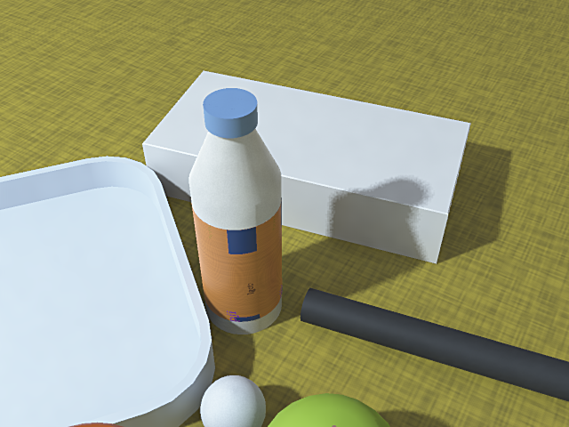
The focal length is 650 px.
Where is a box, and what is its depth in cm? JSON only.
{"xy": [332, 163], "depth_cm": 51.1}
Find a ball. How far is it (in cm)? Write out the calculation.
Location: (233, 403)
Endpoints: (202, 401), (264, 401)
Size in pixels = 264 - 202 = 62 px
True size: about 3.7 cm
Distance from the camera = focal length * true size / size in pixels = 650 * 3.7 / 62 = 38.8 cm
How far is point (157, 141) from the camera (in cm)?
53.1
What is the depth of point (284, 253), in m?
0.515
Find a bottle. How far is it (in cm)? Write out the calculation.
Location: (237, 216)
Endpoints: (193, 211), (281, 211)
Size in pixels = 281 - 193 = 88 px
True size: about 5.4 cm
Distance from the camera = focal length * true size / size in pixels = 650 * 5.4 / 88 = 39.9 cm
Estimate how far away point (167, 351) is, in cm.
44.5
